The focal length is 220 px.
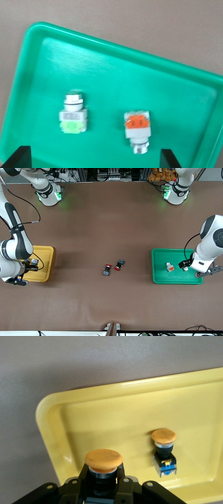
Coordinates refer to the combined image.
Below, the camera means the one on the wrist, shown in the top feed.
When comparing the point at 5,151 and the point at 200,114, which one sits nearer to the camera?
the point at 200,114

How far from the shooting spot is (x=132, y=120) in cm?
33.2

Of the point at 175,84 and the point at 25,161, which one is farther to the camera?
the point at 175,84

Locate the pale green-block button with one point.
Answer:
(74,116)

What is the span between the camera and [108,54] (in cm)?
34.8

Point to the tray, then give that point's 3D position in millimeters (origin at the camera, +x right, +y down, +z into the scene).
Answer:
[113, 73], at (4, -16, 353)

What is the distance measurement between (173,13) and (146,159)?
23.8cm

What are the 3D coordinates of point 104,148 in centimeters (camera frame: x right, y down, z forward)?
(-1.3, 10.9, 37.4)

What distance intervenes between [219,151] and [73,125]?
8.81 inches

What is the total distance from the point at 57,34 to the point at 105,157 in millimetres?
218

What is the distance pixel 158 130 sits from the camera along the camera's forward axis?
35.8cm

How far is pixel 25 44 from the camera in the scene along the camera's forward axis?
339 millimetres

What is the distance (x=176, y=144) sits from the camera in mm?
359

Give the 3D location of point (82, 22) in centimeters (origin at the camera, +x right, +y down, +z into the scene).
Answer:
(-4.6, -9.8, 34.8)

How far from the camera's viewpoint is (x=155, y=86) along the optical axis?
0.349 metres

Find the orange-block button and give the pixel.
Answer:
(137,129)

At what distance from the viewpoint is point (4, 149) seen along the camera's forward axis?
0.373 meters

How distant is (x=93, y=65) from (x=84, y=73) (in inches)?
0.79

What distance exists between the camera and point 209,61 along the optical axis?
0.336 metres
